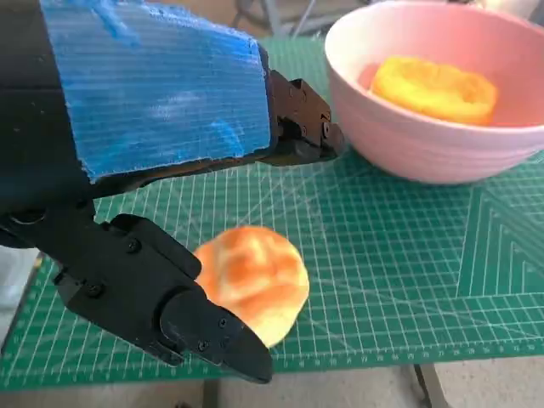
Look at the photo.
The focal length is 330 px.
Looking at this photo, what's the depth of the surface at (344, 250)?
25.1cm.
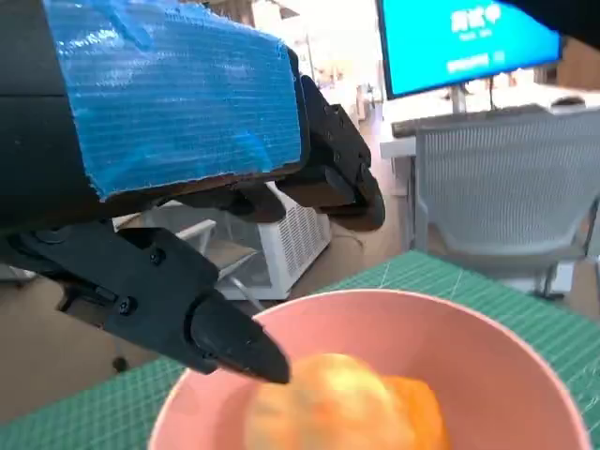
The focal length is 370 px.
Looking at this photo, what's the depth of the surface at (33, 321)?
186.8cm.
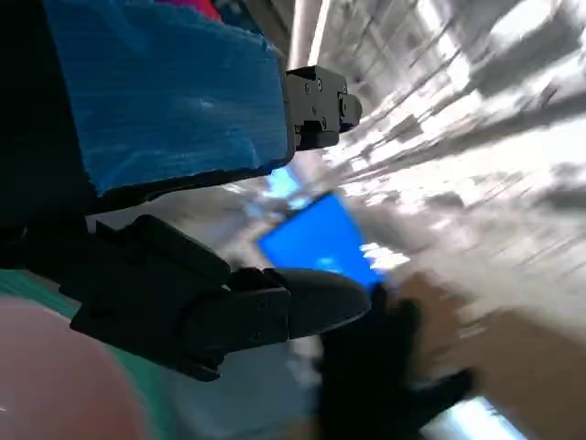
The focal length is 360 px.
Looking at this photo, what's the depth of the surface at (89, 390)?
30.1cm.
